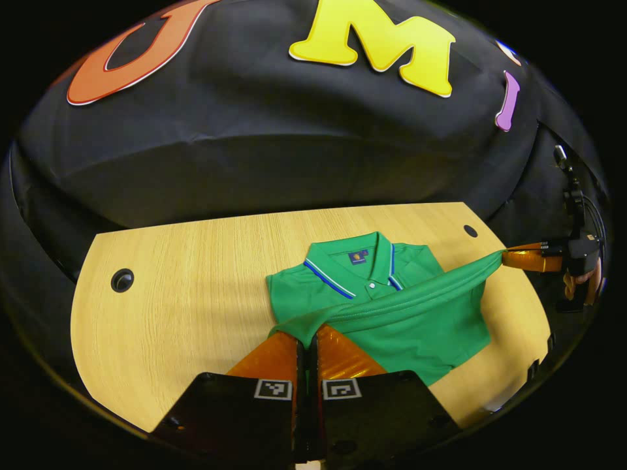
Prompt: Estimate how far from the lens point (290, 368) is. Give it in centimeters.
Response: Around 8.2 cm.

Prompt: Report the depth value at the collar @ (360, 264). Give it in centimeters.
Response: Estimated at 33.8 cm.

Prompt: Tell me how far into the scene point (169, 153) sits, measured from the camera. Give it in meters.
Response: 0.247 m, roughly.

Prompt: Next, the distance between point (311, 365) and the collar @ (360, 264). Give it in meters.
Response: Approximately 0.265 m.

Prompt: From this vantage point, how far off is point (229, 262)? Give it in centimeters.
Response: 30.7 cm from the camera.

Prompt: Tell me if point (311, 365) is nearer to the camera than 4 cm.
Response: no

